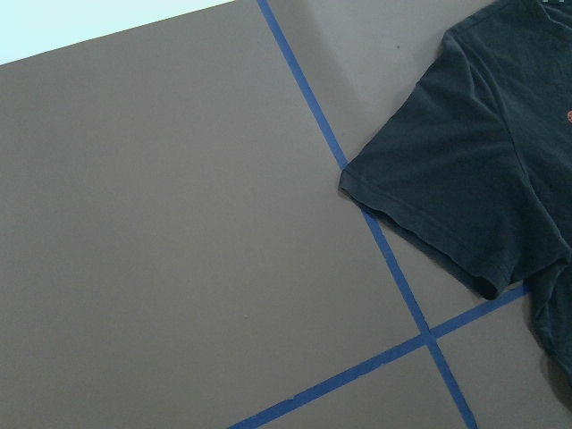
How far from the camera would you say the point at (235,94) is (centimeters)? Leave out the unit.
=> 42.7
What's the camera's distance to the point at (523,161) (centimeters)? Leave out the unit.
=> 43.0
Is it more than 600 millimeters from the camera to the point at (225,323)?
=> No.
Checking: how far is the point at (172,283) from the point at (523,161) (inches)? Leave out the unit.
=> 14.6
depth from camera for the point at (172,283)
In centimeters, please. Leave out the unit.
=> 36.8
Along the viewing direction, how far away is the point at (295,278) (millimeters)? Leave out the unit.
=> 380
